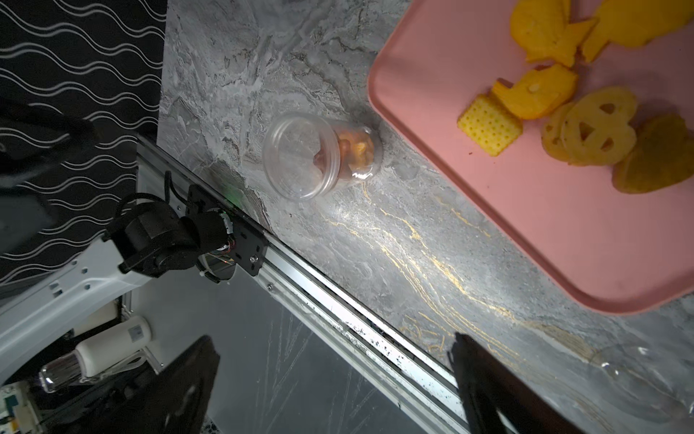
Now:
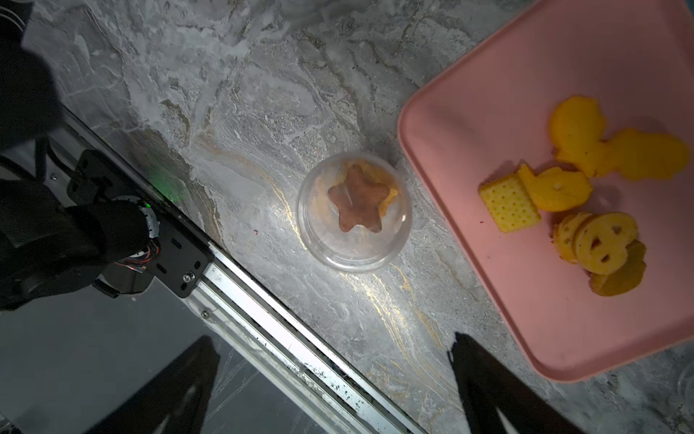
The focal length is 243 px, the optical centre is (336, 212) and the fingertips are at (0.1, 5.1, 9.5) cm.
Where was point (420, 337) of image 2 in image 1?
[441, 284]
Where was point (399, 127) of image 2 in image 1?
[369, 93]
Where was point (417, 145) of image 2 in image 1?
[390, 102]
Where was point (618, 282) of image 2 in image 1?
[652, 171]
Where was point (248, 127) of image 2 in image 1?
[271, 137]
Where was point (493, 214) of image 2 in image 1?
[476, 140]
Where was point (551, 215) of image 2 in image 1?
[540, 122]
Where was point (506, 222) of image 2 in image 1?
[491, 144]
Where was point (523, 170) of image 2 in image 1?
[495, 87]
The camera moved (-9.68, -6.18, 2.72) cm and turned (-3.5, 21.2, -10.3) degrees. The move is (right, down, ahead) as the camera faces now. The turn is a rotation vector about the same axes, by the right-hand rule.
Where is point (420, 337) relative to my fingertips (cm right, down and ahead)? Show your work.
In image 1: (441, 284)
Lens distortion: small
Without the rotation = (441, 284) rotated by (3.5, -21.2, 10.3) degrees = (333, 272)
Disparity in x = 333 - 420 = -87 px
Pixels from centre = 333 - 336 = -3 px
Depth = (focal length * move right - pixels from centre * move ahead) / disparity = (243 * (-9.68) - (-3) * 2.72) / (-87) = (-2352.24 - (-8.16)) / (-87) = -2344.08 / (-87) = 26.9 cm
Right of the camera ~ 9.4 cm
Down from the camera ~ 12.9 cm
From the fingertips = (right, down, depth) - fingertips = (9.4, 12.9, 26.9) - (0.1, 5.1, 9.5) = (9.3, 7.8, 17.4) cm
Between the fingers? no
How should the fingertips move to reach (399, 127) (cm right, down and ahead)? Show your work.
In image 1: (369, 93)
Lens distortion: small
Without the rotation = (369, 93) rotated by (3.5, -21.2, 10.3) degrees = (301, 74)
Disparity in x = 301 - 399 = -98 px
Pixels from centre = 301 - 336 = -35 px
Depth = (focal length * move right - pixels from centre * move ahead) / disparity = (243 * (-9.68) - (-35) * 2.72) / (-98) = (-2352.24 - (-95.2)) / (-98) = -2257.04 / (-98) = 23.0 cm
Right of the camera ~ 6.0 cm
Down from the camera ~ -7.6 cm
From the fingertips = (right, down, depth) - fingertips = (6.0, -7.6, 23.0) - (0.1, 5.1, 9.5) = (5.9, -12.7, 13.5) cm
Between the fingers? no
